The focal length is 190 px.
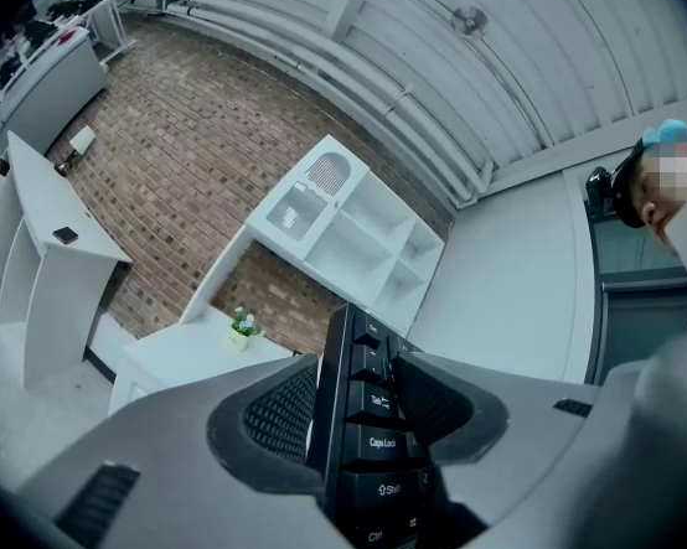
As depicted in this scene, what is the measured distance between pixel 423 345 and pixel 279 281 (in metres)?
1.075

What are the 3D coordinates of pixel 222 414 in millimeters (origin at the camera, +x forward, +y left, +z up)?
(49, 40, -47)

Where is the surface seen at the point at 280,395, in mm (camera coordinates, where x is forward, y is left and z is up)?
(77, 29, -56)

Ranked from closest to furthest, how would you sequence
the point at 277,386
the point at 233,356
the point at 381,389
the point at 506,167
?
the point at 277,386 < the point at 381,389 < the point at 233,356 < the point at 506,167

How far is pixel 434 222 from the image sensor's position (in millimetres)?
1537

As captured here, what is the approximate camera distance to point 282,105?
107.0 centimetres

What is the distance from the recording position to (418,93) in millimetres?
1064

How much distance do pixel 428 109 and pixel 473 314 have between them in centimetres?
166.9

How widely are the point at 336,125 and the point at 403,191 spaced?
770 millimetres

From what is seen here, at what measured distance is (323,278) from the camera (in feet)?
2.862

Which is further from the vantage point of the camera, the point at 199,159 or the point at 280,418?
the point at 199,159

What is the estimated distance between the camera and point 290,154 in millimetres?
1099

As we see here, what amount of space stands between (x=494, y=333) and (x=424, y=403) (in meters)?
1.168

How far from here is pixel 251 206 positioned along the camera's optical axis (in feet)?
3.343

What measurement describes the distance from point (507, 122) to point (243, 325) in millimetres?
2202

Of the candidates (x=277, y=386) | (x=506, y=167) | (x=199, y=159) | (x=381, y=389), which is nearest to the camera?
(x=277, y=386)

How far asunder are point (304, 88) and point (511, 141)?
178.6 cm

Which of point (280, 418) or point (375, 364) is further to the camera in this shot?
point (375, 364)

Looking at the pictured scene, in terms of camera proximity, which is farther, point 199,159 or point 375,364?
point 199,159

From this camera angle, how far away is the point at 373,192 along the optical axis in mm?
1067

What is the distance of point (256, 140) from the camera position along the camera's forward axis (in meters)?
1.016

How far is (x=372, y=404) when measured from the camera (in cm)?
9.3

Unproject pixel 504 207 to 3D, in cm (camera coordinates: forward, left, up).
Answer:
(117.7, -132.3, 53.8)
